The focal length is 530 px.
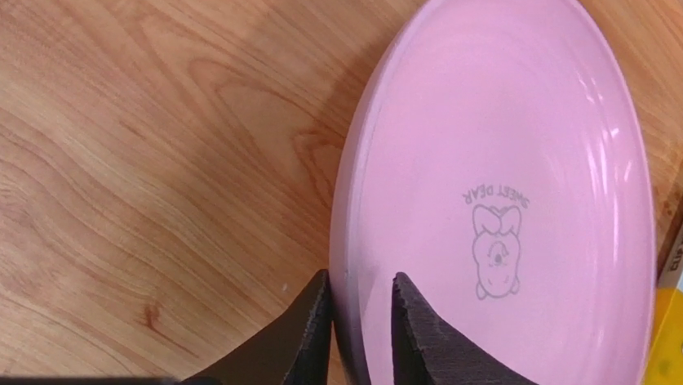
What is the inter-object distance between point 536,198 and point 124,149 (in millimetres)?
158

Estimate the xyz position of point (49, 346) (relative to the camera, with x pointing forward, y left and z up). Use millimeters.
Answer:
(165, 90, -48)

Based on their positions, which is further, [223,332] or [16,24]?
[223,332]

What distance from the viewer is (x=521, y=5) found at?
198 millimetres

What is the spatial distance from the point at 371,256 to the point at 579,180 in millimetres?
117

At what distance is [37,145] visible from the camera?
16.4 cm

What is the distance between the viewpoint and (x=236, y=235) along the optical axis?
0.616ft

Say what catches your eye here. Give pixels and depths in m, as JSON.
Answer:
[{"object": "pink plate", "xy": [503, 186], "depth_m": 0.207}]

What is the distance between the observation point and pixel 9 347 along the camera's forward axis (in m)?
0.160

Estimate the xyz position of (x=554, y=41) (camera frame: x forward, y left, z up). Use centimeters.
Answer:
(21.1, -8.5, 6.0)

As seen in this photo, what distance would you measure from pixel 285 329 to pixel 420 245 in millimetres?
94

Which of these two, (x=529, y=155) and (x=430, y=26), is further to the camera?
(x=529, y=155)

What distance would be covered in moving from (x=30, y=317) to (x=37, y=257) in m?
0.018

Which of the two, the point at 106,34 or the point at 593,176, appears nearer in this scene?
the point at 106,34

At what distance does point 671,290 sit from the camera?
0.257 meters

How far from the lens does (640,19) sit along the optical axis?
27.2 cm

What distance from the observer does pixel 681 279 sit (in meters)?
0.256

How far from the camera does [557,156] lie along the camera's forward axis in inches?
8.74
